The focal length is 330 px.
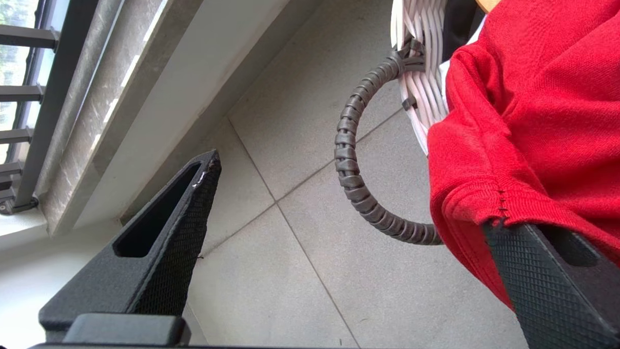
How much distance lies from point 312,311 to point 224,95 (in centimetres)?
52.9

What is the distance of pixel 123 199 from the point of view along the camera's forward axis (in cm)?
92.5

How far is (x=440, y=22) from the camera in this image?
0.725ft

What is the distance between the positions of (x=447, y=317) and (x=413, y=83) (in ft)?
1.700

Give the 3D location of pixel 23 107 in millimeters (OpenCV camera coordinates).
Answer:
(-506, -119, 592)

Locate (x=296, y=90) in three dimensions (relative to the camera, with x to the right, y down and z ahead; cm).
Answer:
(-2.7, -16.7, 66.5)

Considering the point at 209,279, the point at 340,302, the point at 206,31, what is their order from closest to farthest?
the point at 206,31 < the point at 340,302 < the point at 209,279

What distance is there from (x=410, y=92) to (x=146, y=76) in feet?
1.420

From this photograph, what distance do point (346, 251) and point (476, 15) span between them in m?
0.537

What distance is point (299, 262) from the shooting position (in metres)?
0.767

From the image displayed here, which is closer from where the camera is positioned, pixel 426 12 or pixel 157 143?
pixel 426 12

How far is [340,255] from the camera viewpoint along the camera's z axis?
0.696 meters

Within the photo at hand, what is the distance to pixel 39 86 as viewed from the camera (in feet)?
1.783

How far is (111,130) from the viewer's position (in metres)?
0.584

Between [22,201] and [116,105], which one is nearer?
[116,105]

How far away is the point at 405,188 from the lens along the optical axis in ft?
1.910

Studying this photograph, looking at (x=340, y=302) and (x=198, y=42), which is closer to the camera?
(x=198, y=42)

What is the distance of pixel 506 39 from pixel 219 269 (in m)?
0.934

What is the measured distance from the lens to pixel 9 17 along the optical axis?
46.1cm

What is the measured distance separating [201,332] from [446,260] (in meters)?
0.862

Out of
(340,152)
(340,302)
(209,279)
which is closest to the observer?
(340,152)

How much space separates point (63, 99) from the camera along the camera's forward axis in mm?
581

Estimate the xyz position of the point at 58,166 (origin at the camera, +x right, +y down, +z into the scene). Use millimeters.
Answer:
(-553, -17, 732)
